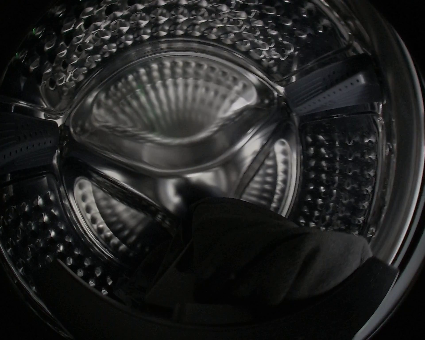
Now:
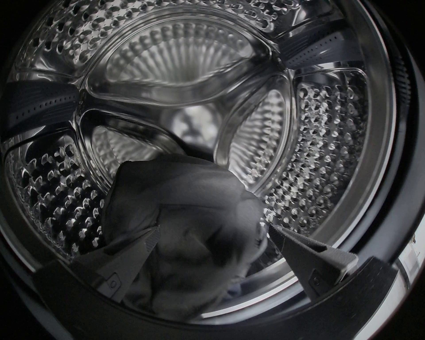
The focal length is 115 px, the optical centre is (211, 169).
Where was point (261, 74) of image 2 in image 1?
[269, 122]
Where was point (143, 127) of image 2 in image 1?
[135, 192]
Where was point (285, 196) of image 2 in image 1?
hidden
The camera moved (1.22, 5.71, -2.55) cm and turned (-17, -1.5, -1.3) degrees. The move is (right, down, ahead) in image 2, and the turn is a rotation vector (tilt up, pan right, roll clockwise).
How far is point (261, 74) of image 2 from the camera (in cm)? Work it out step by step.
In image 1: (269, 122)
Lens distortion: too large to triangulate
Depth by eye: about 17.7 cm
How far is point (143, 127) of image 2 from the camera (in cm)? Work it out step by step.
In image 1: (135, 192)
Lens distortion: too large to triangulate
Depth by eye: about 16.7 cm
